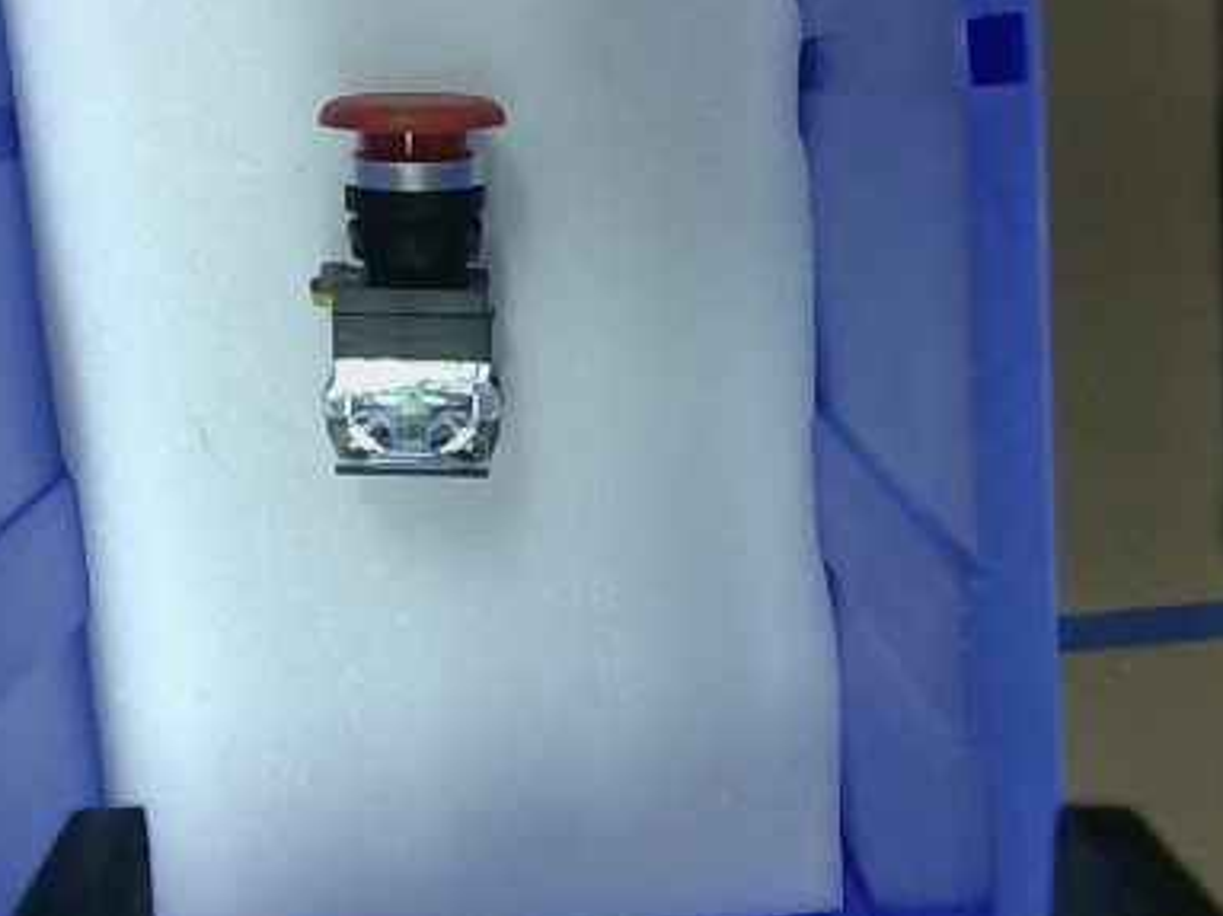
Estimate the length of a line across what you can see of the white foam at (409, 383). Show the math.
True size ≈ 16.9 cm
Endpoints: (62, 415), (810, 348)
Apparent size = √((810 - 62)² + (415 - 348)²) = 751 px
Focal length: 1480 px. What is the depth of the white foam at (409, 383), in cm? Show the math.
Distance = focal length × true size / apparent size = 1480 × 16.9 / 751 = 33.3 cm
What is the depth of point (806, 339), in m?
0.330
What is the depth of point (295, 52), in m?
0.323
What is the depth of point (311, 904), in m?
0.351
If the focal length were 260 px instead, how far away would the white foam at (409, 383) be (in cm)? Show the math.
Distance = focal length × true size / apparent size = 260 × 16.9 / 751 = 5.9 cm
